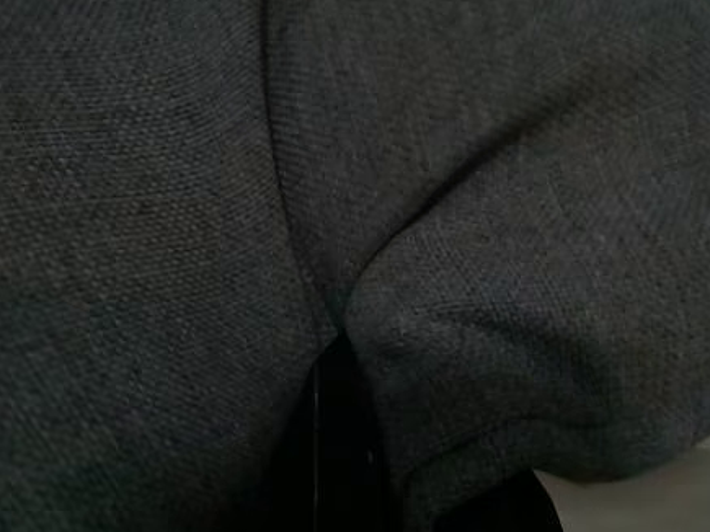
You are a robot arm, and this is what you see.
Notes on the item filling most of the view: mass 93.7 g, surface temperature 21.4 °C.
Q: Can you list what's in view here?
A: There is dark grey woven cloth, some black shapes at the bottom edge, and a pale surface in the lower right corner.
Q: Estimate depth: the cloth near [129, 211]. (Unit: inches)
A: In this image, the depth of the cloth near [129, 211] is roughly 2.8 in.
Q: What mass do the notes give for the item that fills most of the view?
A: The notes give its mass as 93.7 g.
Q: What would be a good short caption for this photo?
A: Dark grey woven fabric in folds
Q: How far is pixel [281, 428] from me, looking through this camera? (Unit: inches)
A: Pixel [281, 428] appears at a camera distance of 3.2 in.
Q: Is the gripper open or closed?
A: Too dark to tell
